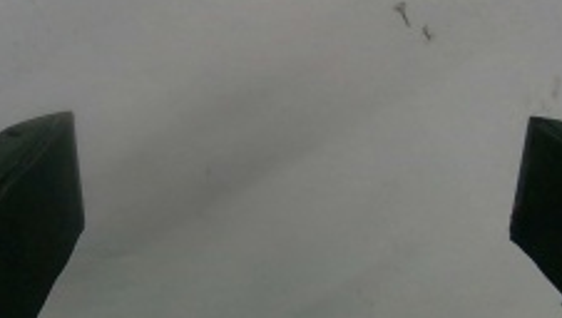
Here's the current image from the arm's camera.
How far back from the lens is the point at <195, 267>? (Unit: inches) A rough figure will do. About 6 in from the camera.
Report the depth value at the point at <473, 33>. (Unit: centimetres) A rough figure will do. Somewhere near 17 cm.
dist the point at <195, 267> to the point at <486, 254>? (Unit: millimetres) The distance is about 91 mm.
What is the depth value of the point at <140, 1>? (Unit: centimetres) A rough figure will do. Approximately 15 cm.
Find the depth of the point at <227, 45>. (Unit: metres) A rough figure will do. The camera is 0.15 m from the point at <227, 45>.
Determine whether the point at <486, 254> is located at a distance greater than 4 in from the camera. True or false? true
